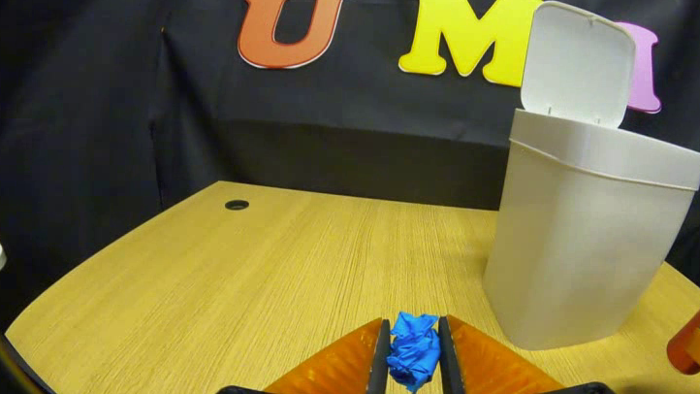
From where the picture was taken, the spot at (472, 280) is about 40.6 centimetres away.
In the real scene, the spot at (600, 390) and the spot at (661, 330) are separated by 41.1 centimetres, point to point.
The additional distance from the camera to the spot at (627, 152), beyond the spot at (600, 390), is 11.6 centimetres.
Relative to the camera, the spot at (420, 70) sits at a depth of 62.3 centimetres.
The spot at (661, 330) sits 21.9 centimetres from the camera.
